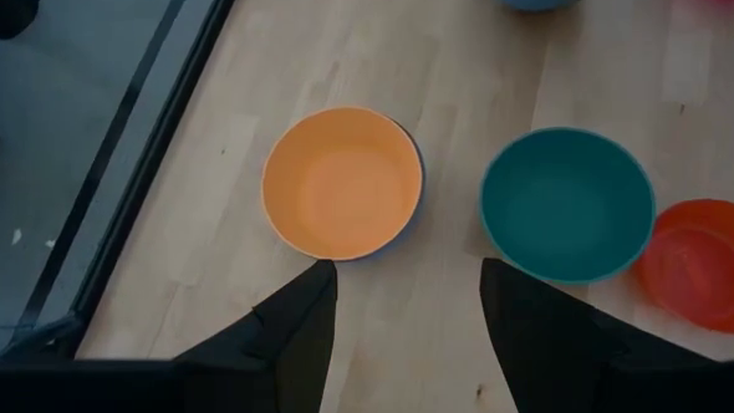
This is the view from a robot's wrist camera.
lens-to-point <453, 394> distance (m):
0.398
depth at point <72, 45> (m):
1.874
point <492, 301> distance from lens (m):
0.098
